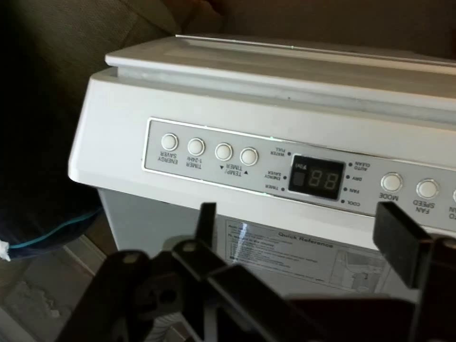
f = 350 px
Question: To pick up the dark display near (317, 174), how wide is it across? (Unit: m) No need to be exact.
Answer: 0.04 m wide.

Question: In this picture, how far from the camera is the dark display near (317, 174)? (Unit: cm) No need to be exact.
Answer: It's 28 cm away.

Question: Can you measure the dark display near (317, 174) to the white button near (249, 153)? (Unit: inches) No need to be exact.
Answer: Roughly 2 in.

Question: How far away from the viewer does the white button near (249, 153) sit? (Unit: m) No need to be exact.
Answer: 0.30 m.

